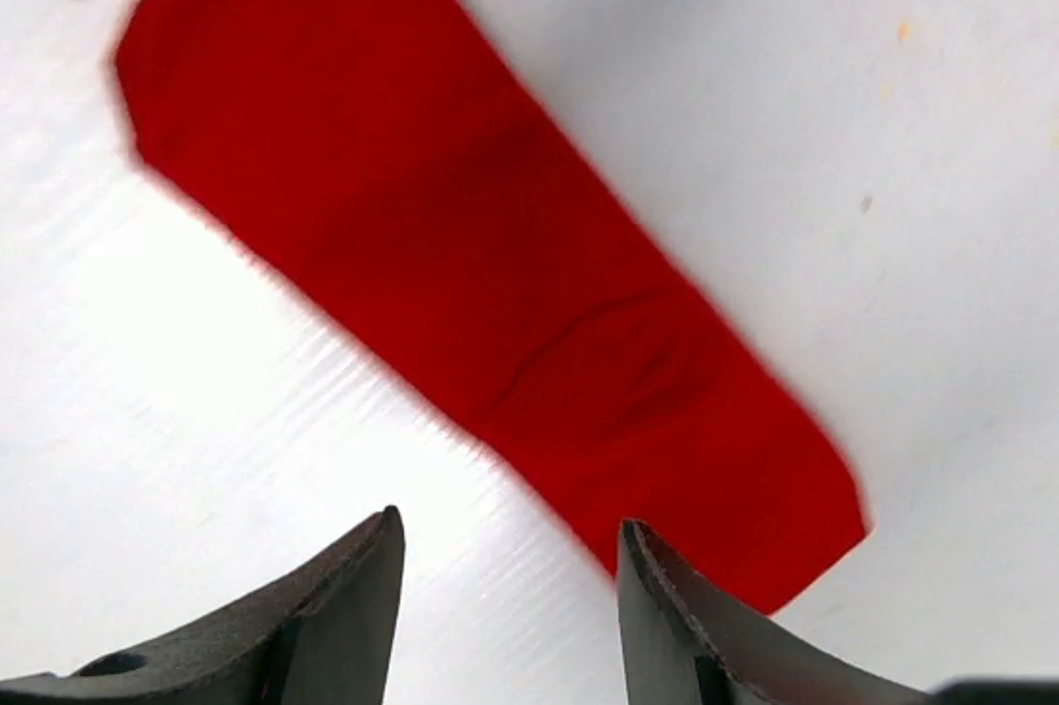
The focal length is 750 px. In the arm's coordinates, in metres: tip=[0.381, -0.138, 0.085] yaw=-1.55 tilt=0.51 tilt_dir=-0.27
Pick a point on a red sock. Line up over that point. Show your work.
Red sock: at (343, 121)
Where the gripper would land: (481, 403)
Error right in the image: about -0.032 m
Error up in the image: about 0.077 m
Image right, in the arm's axes = (cos(yaw), sin(yaw)) = (cos(-1.55), sin(-1.55)) = (0.021, -1.000)
Image up, in the arm's axes = (-sin(yaw), cos(yaw)) = (1.000, 0.021)
Move = error right * image right + error up * image up = -0.032 * (0.021, -1.000) + 0.077 * (1.000, 0.021) = (0.076, 0.034) m
New position = tip + move = (0.381, -0.138) + (0.076, 0.034) = (0.457, -0.104) m
Length of the move = sqrt(0.076^2 + 0.034^2) = 0.083 m
Lined up before moving (within 0.02 m)? 0.083 >= 0.02, so no
